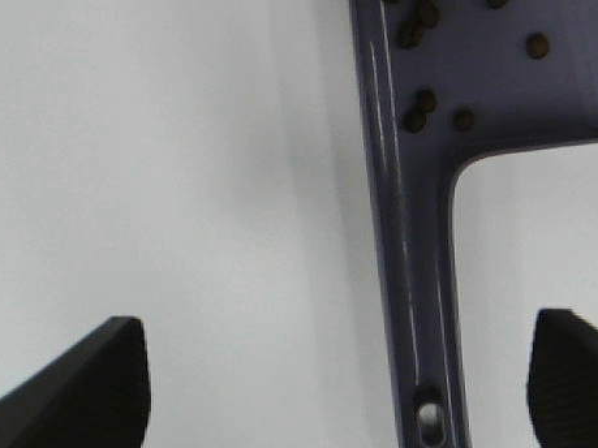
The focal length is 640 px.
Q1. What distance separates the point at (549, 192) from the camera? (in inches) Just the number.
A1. 9.9

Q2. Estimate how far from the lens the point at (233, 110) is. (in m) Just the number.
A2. 0.249

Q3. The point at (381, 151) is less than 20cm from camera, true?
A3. No.

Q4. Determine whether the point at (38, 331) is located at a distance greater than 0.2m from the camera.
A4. Yes.

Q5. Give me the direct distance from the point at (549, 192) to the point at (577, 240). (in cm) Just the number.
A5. 2.4

